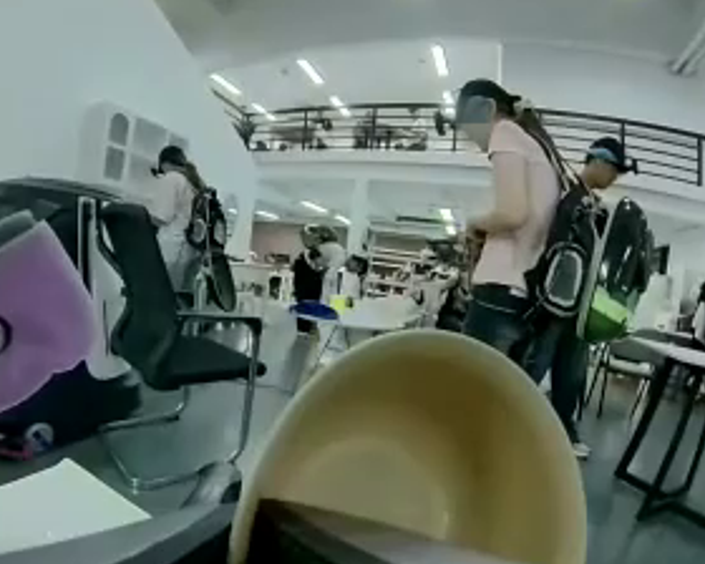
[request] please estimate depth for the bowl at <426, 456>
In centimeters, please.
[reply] roughly 14 cm
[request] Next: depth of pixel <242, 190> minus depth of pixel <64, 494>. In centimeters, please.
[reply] roughly 425 cm
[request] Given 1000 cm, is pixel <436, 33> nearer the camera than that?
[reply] yes
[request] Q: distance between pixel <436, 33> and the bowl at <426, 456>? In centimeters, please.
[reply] roughly 722 cm
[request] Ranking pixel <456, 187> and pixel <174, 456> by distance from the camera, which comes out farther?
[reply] pixel <456, 187>
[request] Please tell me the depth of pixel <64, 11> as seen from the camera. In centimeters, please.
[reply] roughly 195 cm
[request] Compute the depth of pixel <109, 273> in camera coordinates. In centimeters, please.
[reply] roughly 139 cm
